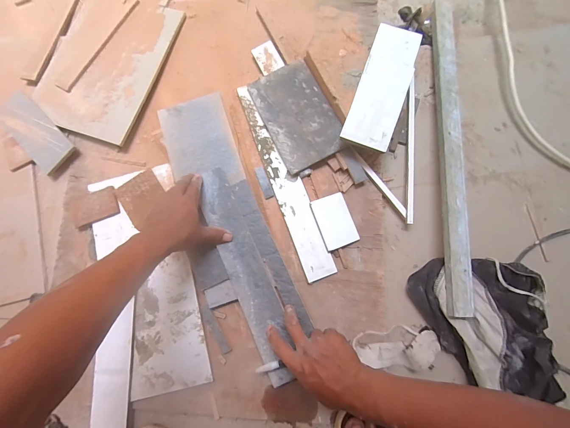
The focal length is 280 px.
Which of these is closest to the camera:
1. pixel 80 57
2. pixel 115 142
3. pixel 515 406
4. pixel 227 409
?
pixel 515 406

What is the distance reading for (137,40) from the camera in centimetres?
58.8

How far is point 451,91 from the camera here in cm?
51.3

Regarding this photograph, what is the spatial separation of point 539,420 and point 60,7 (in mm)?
1078

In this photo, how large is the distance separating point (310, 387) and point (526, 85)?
0.670m

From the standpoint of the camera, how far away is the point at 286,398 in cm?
46.8

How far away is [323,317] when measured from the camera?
48.5cm

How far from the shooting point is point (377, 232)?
51.0 cm

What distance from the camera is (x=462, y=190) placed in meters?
0.466

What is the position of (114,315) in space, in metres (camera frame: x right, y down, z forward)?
(-0.184, 0.109, 0.301)

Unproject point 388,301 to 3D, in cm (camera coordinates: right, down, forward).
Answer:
(18.5, 15.6, 50.0)

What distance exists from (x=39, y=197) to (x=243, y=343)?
498 millimetres

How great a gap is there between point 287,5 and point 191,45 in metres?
0.221

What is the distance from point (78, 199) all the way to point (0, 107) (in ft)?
0.837

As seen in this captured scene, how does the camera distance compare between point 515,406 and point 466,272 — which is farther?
point 466,272

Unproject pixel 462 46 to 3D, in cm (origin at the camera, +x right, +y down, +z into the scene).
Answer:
(35.8, -33.7, 56.2)

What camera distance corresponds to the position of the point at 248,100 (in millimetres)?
548

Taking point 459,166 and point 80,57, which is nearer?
point 459,166

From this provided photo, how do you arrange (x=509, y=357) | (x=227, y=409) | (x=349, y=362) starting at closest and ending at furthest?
(x=349, y=362) → (x=509, y=357) → (x=227, y=409)

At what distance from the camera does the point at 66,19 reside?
642 mm

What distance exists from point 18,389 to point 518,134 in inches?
30.00

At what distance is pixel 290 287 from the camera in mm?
476

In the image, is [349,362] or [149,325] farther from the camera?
[149,325]
